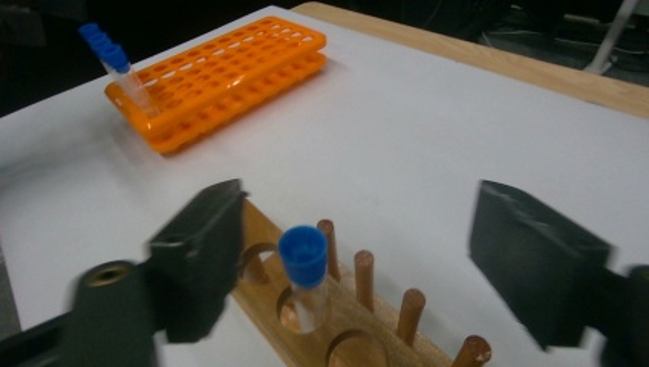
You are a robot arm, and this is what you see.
> How far away from the viewer does the wooden rack at (x=345, y=329) sit, in millimetres? Roughly is fine.
130 millimetres.
> How far is point (x=458, y=343) from where the picture was taken, in millimetres? Roughly is fine.
199 millimetres.
> Quick one: depth of point (x=323, y=52), in millimetres? Roughly is fine.
479 millimetres.
> Depth estimate for point (x=567, y=341), please. Answer in millimetres. Roughly is fine.
66 millimetres.
> How far is point (x=424, y=133) from me, looking through this camera, in millimetres? Roughly is fine.
334 millimetres.
